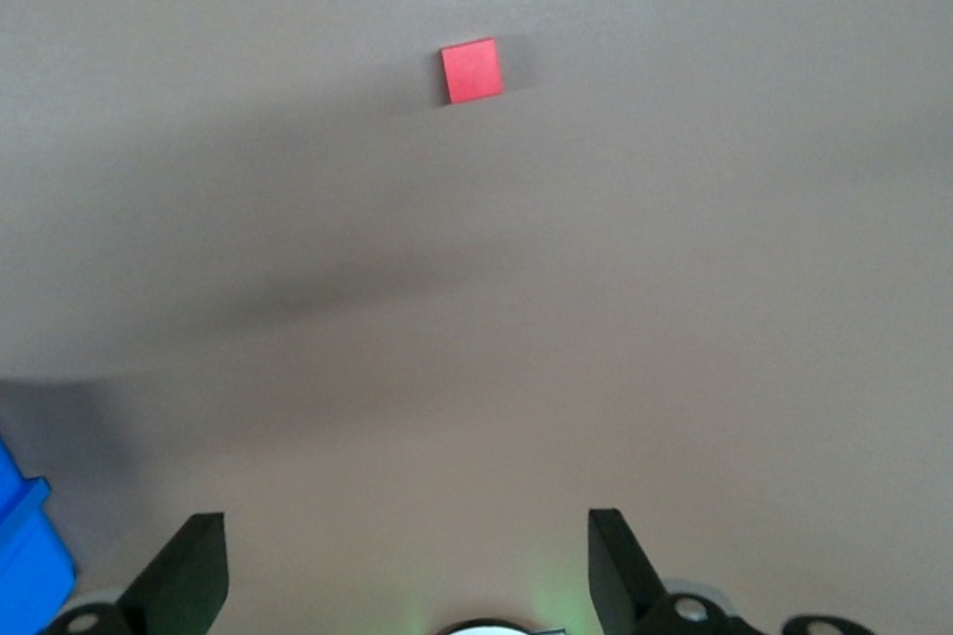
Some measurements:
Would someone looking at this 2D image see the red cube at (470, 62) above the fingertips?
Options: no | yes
yes
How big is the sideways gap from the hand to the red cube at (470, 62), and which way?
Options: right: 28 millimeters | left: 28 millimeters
right: 28 millimeters
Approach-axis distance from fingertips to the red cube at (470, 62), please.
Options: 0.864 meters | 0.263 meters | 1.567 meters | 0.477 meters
0.263 meters
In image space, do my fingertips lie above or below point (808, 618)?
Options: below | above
above
